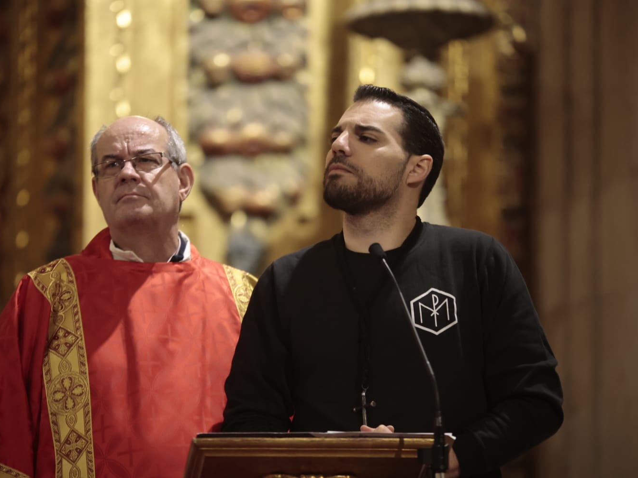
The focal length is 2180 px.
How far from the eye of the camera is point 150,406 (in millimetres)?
6270

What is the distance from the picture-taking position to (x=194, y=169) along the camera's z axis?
1061cm

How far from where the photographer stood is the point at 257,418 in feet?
17.9

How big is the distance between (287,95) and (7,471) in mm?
5142

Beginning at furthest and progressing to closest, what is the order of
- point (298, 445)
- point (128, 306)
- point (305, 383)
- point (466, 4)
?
point (466, 4)
point (128, 306)
point (305, 383)
point (298, 445)

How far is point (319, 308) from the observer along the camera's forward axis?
559 cm

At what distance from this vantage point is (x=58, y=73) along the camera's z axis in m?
10.8

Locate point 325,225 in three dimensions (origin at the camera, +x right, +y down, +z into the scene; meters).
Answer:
(0.03, -0.07, 10.76)

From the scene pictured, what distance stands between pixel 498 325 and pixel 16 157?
234 inches

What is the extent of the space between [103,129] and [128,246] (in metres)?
0.39

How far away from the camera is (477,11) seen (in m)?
9.83

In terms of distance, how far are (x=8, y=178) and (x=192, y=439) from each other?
6.54 meters

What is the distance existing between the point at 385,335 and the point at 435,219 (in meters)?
4.26

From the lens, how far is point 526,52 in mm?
11157

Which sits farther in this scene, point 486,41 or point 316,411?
point 486,41

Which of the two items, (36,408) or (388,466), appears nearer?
(388,466)

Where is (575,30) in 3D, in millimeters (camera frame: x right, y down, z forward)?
(1263, -1026, 10736)

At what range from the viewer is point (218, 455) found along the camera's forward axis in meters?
4.67

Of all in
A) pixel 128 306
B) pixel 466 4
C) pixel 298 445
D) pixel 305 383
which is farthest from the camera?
pixel 466 4

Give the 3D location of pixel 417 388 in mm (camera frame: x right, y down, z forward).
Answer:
(239, 363, 5275)

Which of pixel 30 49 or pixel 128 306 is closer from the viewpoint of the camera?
pixel 128 306

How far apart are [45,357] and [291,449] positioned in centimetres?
186

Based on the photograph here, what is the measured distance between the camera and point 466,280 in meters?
5.50
